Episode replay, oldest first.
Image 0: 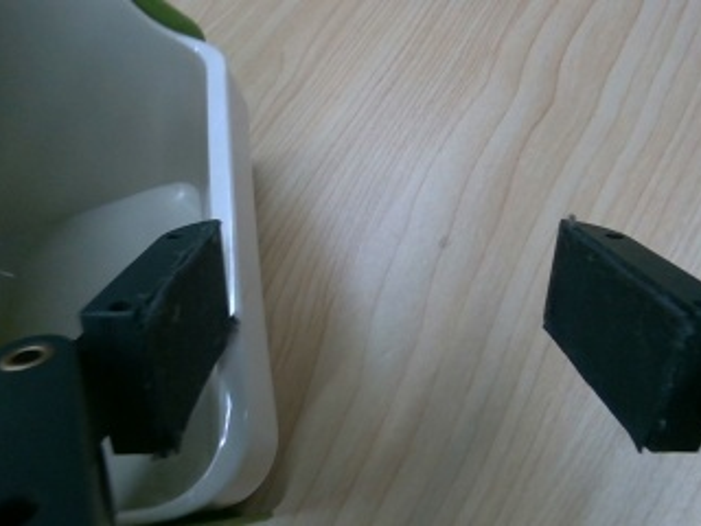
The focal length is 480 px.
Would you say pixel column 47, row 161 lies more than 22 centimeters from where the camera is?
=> no
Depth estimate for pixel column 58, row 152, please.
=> I'd say 17.7 centimeters.
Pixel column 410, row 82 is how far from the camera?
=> Roughly 20.6 centimeters from the viewpoint.
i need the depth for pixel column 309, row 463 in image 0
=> About 14.9 centimeters.
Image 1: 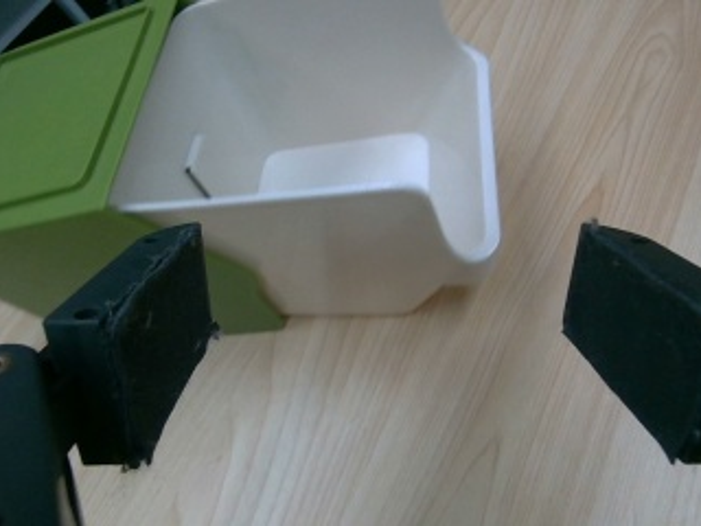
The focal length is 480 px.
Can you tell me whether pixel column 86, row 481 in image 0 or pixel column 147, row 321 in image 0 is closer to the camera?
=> Pixel column 86, row 481 in image 0 is in front.
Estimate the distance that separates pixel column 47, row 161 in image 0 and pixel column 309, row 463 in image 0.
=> I get 14.8 centimeters.
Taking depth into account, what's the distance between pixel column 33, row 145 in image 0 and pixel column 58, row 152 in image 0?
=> I get 0.8 centimeters.
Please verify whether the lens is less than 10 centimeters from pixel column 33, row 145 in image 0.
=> no
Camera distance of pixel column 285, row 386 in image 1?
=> The camera is 25.3 centimeters from pixel column 285, row 386 in image 1.
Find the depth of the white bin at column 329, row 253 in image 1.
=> Maybe 19.8 centimeters.
